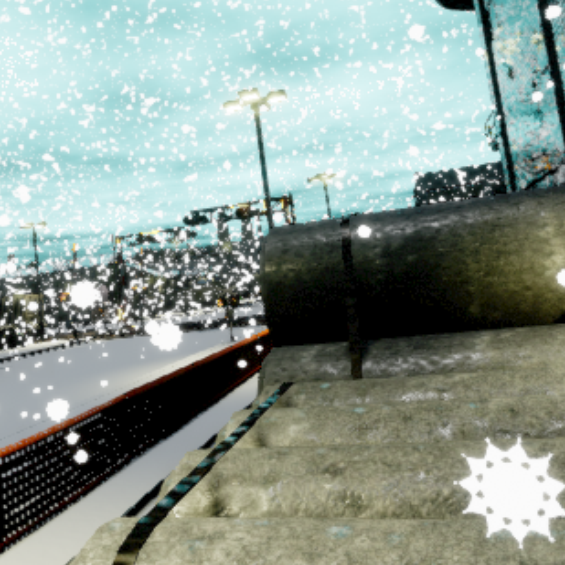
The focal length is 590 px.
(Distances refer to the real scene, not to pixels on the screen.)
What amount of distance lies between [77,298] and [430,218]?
583cm

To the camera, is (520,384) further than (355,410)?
Yes

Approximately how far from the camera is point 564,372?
5.26 meters

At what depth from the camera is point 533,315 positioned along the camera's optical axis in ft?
26.1

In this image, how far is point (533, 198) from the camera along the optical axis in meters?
8.15

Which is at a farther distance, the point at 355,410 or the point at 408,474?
the point at 355,410

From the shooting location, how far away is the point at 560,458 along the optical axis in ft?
10.4

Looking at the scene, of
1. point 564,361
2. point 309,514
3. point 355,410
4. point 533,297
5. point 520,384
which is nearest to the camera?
point 309,514

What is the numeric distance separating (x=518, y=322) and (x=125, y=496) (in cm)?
578

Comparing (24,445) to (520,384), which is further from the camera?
(24,445)

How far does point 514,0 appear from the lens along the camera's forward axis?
18485 mm

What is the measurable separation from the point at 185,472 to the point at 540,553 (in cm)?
196

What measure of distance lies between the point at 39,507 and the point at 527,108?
59.5ft

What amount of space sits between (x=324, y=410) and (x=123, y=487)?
5.30 metres

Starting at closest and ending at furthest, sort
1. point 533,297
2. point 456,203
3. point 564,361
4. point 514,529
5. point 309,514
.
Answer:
point 514,529
point 309,514
point 564,361
point 533,297
point 456,203

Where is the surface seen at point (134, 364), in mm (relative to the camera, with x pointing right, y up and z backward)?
(-6893, -3602, -26632)

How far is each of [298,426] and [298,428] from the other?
21 millimetres

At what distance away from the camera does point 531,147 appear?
65.1 feet

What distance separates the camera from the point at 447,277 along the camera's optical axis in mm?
7925

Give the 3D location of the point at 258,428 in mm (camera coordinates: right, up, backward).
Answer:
(-209, -1057, -4514)

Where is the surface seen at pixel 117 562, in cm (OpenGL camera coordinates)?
(-68, -110, -242)

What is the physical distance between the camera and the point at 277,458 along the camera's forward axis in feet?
11.6

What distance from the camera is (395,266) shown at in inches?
318
